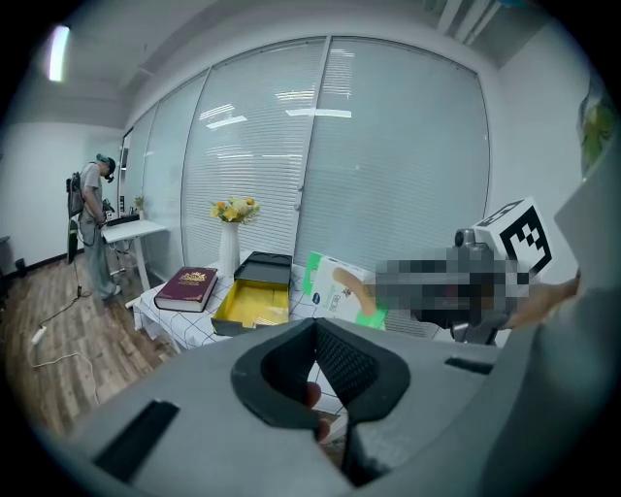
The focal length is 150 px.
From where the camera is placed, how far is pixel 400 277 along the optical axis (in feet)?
0.453

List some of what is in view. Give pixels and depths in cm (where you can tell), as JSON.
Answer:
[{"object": "open box", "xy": [251, 303], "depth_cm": 45.2}, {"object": "person", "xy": [91, 224]}]

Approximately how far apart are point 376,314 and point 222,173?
115.2cm

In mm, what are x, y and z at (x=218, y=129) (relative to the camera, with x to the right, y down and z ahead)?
(-684, -869, 789)

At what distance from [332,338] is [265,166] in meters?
0.931

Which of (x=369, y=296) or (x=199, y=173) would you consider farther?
(x=199, y=173)

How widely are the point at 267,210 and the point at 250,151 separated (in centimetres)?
39.6

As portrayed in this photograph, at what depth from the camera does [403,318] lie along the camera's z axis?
2.395 ft

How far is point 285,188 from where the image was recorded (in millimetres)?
784

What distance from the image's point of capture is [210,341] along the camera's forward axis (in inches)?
10.97

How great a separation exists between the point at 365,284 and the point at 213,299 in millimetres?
490

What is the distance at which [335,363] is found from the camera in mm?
78

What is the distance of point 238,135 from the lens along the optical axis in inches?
30.31

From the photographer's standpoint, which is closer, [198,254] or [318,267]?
[318,267]

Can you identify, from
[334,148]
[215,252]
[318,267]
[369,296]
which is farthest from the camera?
[215,252]

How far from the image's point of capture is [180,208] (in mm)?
1022

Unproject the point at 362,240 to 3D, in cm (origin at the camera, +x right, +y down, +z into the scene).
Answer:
(26.6, -4.1, 75.1)

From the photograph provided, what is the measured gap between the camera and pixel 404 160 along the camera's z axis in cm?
60.9
